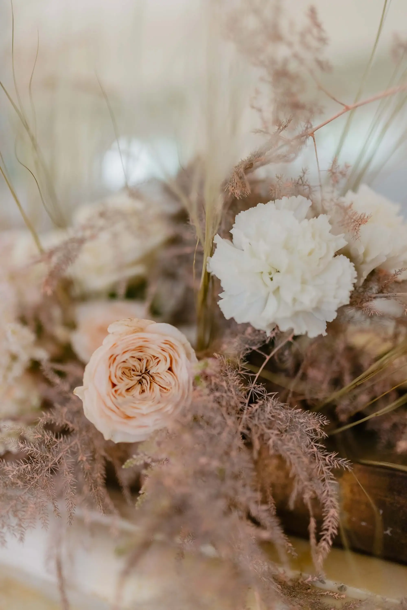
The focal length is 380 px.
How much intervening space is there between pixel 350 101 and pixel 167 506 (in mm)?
531

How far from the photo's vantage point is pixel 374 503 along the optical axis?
1.06 ft

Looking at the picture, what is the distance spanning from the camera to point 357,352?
1.25 ft

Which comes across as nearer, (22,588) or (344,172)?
(344,172)

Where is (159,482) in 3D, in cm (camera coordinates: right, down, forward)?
(-3, 12, 26)

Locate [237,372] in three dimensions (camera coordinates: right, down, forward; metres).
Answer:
(0.03, 0.05, 0.30)

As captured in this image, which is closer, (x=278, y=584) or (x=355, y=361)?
(x=278, y=584)

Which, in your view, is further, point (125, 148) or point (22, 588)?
point (125, 148)

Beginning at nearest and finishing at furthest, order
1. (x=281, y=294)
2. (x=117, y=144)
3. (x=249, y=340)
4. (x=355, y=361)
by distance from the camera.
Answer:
1. (x=281, y=294)
2. (x=249, y=340)
3. (x=355, y=361)
4. (x=117, y=144)

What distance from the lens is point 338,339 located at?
367 millimetres

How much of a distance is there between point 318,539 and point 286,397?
0.44 ft

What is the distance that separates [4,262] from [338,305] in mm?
392

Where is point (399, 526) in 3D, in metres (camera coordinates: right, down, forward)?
(0.17, 0.19, 0.32)

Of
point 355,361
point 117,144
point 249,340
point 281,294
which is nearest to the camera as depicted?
point 281,294

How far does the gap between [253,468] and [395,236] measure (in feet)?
0.71

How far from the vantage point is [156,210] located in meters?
0.44

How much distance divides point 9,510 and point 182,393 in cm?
16

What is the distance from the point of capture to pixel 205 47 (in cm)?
40

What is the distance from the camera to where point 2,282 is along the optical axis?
443 millimetres

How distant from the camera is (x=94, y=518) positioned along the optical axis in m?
0.37

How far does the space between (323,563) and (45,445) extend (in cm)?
26

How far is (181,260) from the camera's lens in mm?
442

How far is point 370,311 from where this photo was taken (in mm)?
289
